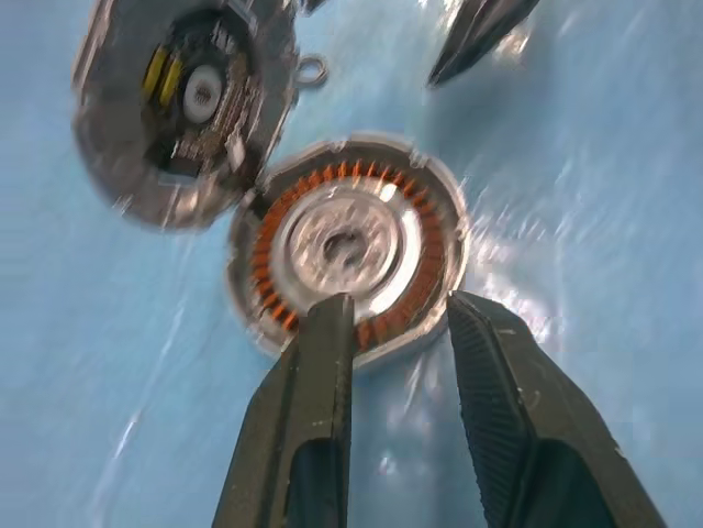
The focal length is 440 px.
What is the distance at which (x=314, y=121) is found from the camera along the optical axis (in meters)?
0.23

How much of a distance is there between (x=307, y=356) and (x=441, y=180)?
9.0cm

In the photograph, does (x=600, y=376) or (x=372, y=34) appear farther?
(x=372, y=34)

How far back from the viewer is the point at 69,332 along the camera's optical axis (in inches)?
8.45

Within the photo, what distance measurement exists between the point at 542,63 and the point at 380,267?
0.502ft

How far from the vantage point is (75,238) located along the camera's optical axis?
236mm

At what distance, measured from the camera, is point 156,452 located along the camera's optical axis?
18.3 centimetres

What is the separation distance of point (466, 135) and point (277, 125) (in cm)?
10.0

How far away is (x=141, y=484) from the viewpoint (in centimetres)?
18.0

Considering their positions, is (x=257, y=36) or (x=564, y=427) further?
(x=257, y=36)

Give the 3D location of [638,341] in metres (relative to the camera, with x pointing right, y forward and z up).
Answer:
(0.105, 0.159, -0.027)

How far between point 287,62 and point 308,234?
0.06 meters

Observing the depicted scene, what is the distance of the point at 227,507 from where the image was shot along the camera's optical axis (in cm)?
5.4

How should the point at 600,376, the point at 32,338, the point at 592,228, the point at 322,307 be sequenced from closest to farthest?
the point at 322,307 < the point at 600,376 < the point at 592,228 < the point at 32,338

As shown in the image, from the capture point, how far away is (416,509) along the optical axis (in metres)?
0.15

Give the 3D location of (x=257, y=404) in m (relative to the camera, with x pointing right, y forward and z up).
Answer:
(-0.015, 0.066, -0.021)

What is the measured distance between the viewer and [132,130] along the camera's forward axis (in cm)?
11.8

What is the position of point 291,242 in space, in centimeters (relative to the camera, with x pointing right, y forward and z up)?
(-2.0, 14.0, 0.9)

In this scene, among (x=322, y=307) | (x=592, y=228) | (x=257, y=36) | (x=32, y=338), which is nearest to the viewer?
(x=322, y=307)

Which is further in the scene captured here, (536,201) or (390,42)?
(390,42)

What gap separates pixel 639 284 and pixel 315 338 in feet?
0.48

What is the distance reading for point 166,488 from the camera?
0.580 ft

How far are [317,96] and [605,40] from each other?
0.479 ft
